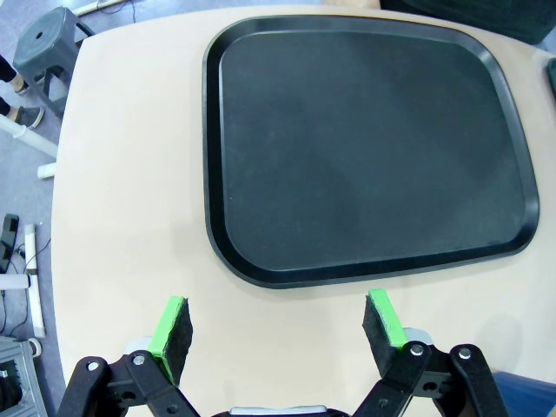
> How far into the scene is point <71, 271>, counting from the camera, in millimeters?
Approximately 254 mm.
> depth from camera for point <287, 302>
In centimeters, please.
Looks like 25.4 cm.
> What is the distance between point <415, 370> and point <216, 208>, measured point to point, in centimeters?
That's roughly 20.3 cm.
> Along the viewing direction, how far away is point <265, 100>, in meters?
That's 0.276 m.
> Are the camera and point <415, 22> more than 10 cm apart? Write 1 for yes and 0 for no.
1
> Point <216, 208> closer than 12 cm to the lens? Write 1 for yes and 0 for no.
0
